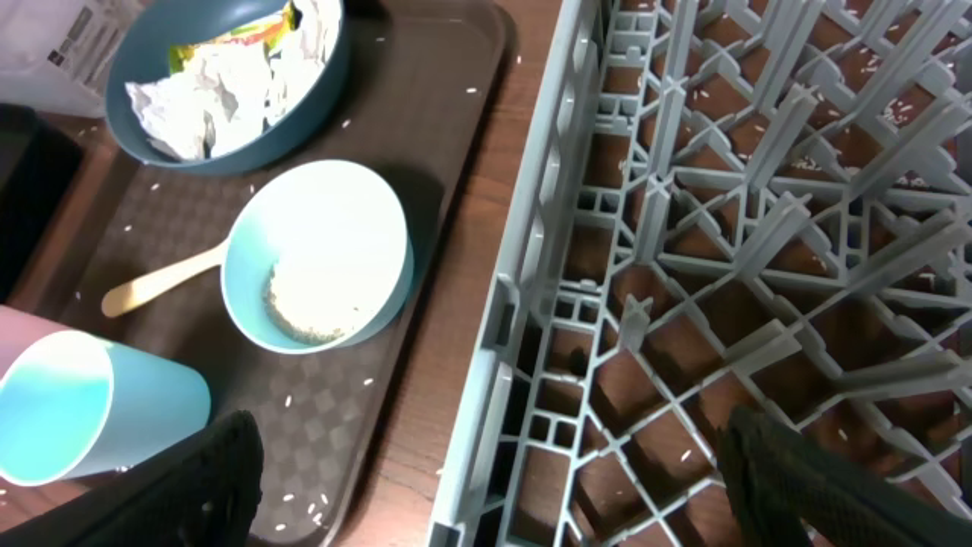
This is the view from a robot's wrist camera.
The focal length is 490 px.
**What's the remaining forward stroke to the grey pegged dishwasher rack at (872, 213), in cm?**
18cm

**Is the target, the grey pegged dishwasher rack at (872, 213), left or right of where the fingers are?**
right

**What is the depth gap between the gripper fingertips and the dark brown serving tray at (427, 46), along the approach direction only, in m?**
0.35m

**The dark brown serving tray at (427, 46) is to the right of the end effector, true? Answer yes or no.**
no

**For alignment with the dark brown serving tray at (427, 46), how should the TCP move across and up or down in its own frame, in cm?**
4cm left, 7cm up

